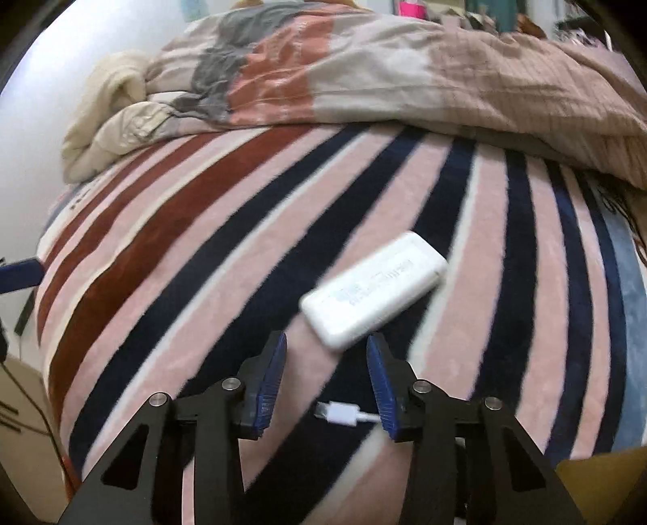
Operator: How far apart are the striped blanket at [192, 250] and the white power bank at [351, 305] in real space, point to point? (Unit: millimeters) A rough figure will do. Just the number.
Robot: 137
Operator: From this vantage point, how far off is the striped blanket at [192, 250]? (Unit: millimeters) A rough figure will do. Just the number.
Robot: 181
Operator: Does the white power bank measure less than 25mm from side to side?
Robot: no
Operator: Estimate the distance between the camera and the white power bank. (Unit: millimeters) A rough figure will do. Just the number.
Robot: 127
